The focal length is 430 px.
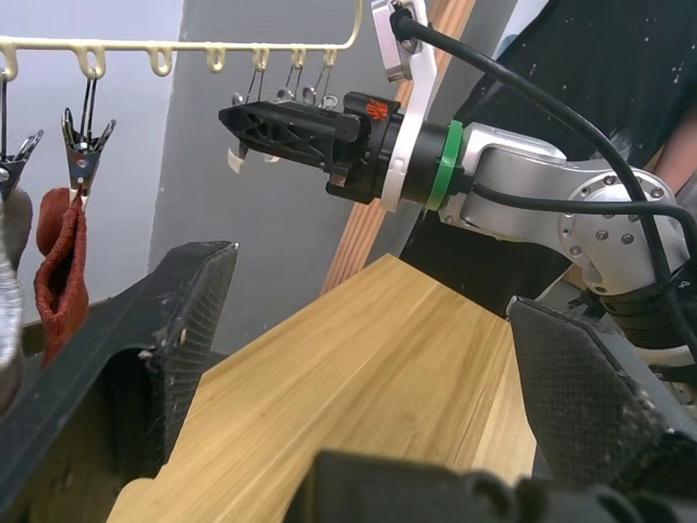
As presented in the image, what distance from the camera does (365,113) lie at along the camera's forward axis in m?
0.224

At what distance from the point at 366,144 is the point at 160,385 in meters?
0.186

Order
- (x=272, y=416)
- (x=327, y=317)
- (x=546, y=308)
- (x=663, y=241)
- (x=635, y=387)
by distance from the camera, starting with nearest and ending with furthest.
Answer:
(x=635, y=387) → (x=546, y=308) → (x=663, y=241) → (x=272, y=416) → (x=327, y=317)

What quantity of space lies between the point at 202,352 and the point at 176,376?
12mm

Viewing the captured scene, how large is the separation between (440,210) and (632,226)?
9.6cm

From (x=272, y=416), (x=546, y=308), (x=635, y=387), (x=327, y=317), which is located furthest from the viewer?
(x=327, y=317)

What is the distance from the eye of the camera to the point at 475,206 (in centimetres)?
23.7

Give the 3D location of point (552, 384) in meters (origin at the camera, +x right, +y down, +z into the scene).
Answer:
(0.041, 0.026, 0.086)

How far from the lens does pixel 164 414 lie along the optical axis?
6.5 centimetres

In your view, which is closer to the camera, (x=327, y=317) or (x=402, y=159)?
(x=402, y=159)

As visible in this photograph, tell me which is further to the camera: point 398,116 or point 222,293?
point 398,116

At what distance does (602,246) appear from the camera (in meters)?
0.222

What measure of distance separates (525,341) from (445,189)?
0.142m

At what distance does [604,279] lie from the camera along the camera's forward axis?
23.2 cm

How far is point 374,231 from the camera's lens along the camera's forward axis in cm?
69.8

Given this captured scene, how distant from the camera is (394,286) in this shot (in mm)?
621

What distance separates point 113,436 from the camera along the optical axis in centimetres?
6.3

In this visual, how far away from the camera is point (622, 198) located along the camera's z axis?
0.206m

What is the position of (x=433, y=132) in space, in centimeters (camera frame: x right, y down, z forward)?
(4.6, -6.7, 23.1)

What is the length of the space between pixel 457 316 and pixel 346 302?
0.487 feet

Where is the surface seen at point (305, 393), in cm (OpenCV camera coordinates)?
(-4.2, 13.2, 41.4)

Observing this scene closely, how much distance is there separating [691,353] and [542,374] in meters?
0.194

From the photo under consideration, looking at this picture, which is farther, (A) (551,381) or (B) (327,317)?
(B) (327,317)
